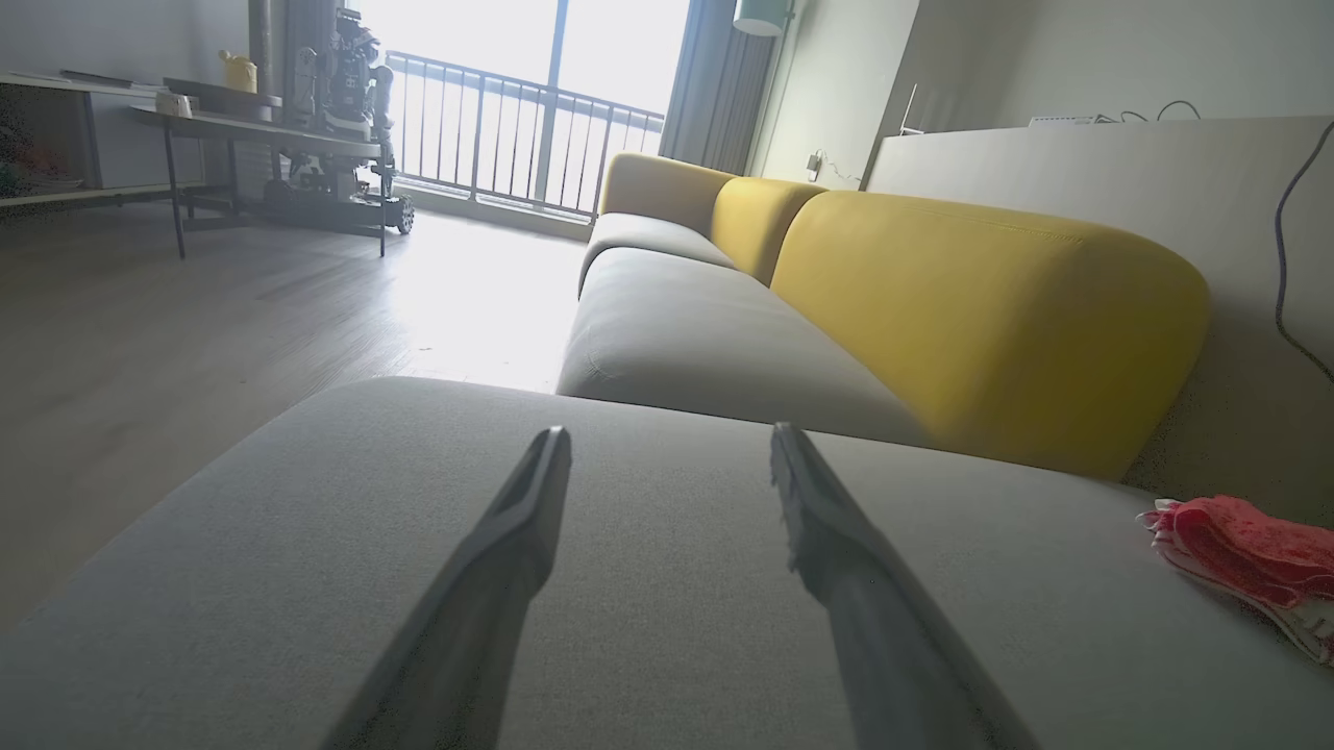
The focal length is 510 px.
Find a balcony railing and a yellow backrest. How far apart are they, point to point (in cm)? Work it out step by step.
Balcony railing: at (507, 139), depth ≈ 336.0 cm
Yellow backrest: at (1021, 319), depth ≈ 70.7 cm
Gap across the image ≈ 210.0 cm
Depth gap = 336.0 − 70.7 = 265.3 cm
Straight-line distance = √(gap across the image² + depth gap²) = √(210.0² + 265.3²) = 338.4 cm
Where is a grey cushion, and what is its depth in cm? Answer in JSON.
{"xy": [692, 342], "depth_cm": 82.0}
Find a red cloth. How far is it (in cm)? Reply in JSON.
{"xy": [1215, 519], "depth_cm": 40.7}
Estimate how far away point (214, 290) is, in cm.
146.9
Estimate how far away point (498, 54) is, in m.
3.200
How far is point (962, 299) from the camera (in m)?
0.810
